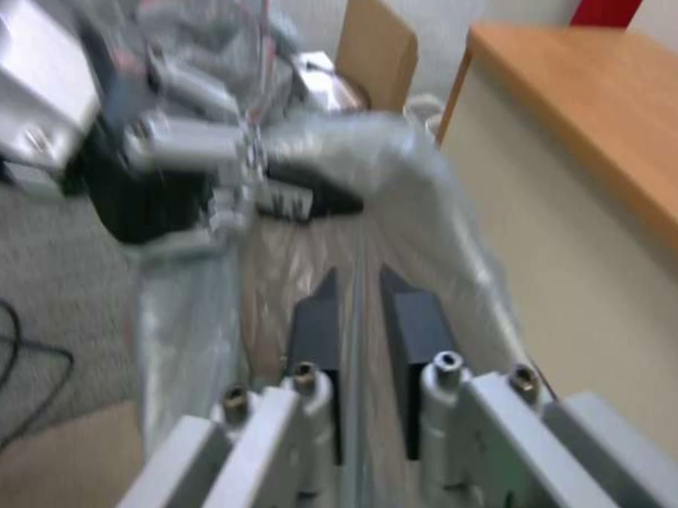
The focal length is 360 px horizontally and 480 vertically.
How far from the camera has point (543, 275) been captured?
1.173ft

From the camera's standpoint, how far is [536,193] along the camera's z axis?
34.9 cm

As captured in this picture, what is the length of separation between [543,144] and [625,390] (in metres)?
0.173

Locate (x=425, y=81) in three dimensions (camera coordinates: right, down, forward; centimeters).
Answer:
(31.8, -47.9, 134.4)

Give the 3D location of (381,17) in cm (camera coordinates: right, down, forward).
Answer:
(11.5, -49.0, 100.0)

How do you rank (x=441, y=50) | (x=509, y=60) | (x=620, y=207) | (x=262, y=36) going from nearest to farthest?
(x=620, y=207) → (x=509, y=60) → (x=262, y=36) → (x=441, y=50)

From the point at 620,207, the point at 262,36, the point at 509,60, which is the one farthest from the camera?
the point at 262,36

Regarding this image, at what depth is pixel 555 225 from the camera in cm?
33.6

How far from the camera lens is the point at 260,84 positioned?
0.892 metres

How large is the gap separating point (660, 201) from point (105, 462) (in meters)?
0.620

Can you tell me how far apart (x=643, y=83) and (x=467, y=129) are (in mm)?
192

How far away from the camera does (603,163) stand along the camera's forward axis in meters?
0.285

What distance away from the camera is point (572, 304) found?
1.102 ft

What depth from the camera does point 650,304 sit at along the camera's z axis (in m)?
0.279

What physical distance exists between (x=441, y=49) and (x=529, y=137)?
1.327 meters

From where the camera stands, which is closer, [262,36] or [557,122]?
[557,122]

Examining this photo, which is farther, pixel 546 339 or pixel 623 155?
pixel 546 339

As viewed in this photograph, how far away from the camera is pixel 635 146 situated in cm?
30.5

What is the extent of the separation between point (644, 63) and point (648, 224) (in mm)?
278

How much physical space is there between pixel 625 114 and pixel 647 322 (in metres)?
0.153

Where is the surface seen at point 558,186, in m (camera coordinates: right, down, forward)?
(0.197, -0.045, 0.327)

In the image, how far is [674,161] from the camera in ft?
0.994

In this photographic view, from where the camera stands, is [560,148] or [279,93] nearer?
[560,148]
